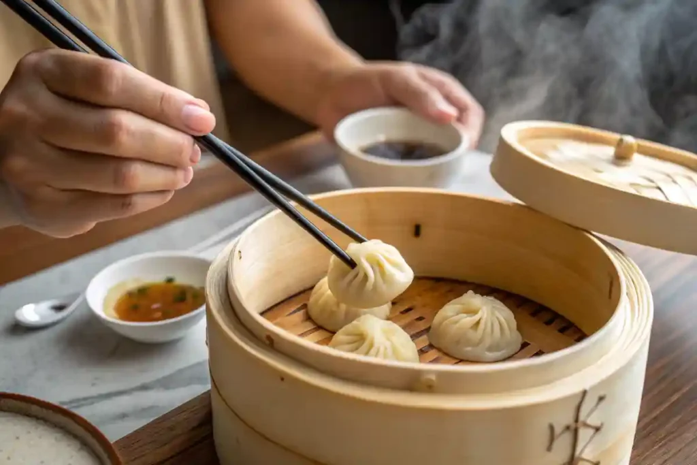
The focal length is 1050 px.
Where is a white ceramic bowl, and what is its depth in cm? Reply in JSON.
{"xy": [398, 132], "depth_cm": 81.3}
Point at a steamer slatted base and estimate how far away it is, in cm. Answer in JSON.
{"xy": [426, 308], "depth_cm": 60.5}
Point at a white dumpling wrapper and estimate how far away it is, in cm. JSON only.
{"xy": [476, 329], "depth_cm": 55.4}
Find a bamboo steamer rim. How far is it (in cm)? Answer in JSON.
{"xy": [429, 399], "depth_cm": 45.5}
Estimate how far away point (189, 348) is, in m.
0.608
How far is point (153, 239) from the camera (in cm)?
71.6
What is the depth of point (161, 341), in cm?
60.2
